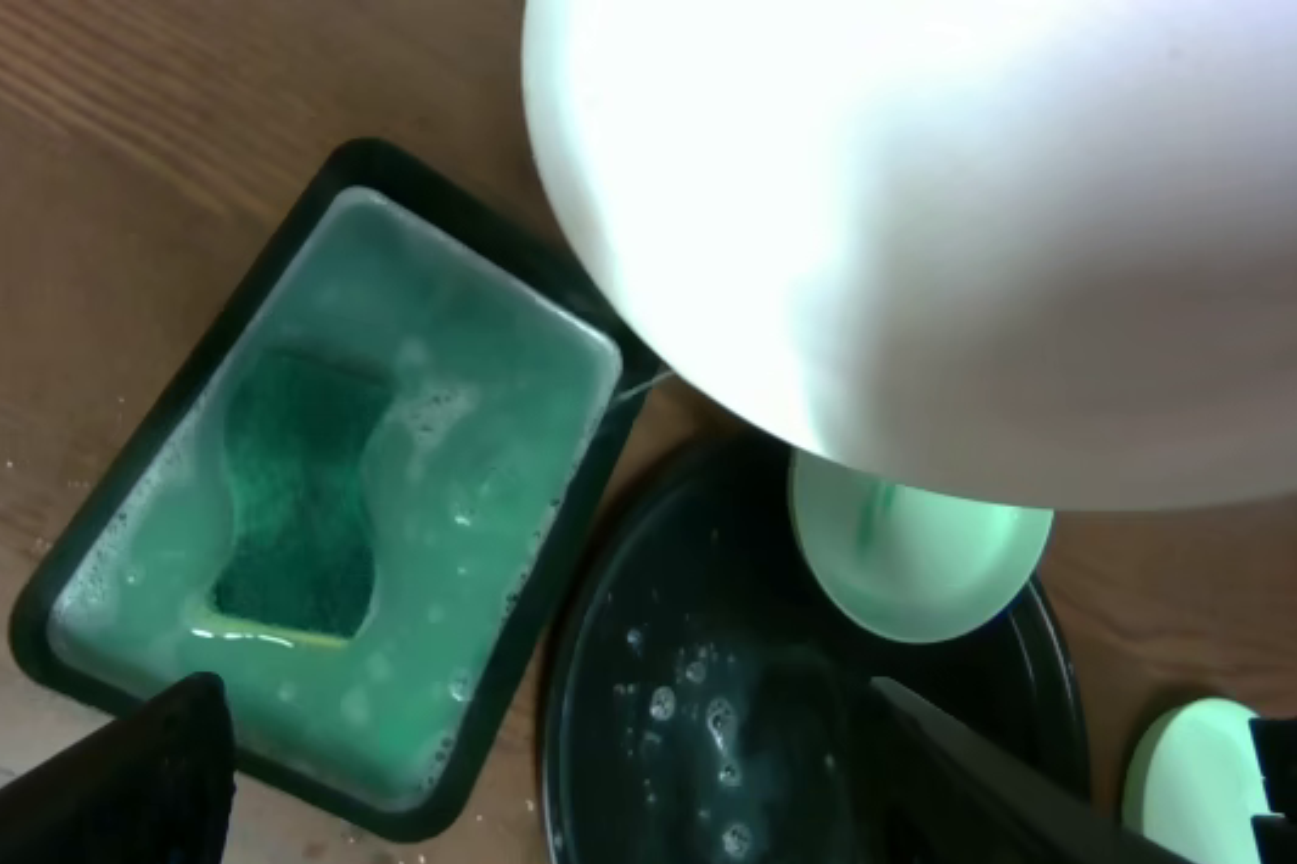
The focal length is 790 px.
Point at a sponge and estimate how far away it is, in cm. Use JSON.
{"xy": [305, 405], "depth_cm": 35.2}
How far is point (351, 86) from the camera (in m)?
0.415
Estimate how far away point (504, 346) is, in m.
0.407
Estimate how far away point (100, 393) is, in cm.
33.9
